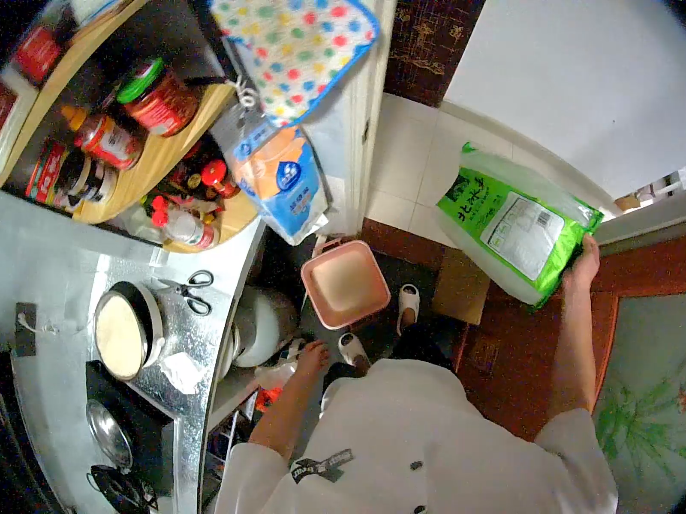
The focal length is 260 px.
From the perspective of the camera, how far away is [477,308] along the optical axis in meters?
1.185

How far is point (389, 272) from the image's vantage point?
1.505m

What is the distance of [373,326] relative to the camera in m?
1.370

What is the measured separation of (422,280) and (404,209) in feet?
1.383

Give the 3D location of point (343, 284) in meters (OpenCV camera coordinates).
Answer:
(0.002, 0.128, 1.212)

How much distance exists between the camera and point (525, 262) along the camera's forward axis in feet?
1.550

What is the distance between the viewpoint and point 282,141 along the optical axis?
45.6 centimetres

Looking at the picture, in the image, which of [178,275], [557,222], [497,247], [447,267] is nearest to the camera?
[557,222]

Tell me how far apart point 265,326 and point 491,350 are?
3.544ft

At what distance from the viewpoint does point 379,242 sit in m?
1.532

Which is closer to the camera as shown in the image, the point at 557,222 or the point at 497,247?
the point at 557,222

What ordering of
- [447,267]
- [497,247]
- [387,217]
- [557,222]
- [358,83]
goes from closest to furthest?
[358,83] → [557,222] → [497,247] → [447,267] → [387,217]

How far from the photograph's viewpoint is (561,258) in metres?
0.407

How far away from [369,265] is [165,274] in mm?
824

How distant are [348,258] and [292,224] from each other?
1.843ft

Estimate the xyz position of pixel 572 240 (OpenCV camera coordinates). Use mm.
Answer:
(468, -38, 388)

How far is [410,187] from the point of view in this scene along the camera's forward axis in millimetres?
1483

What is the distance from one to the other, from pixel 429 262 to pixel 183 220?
1207 mm

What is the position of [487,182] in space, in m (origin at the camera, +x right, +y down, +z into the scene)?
(0.411, -0.216, 0.651)

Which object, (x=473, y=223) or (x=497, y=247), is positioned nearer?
(x=497, y=247)

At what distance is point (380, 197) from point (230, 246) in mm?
1119

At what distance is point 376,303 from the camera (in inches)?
46.71
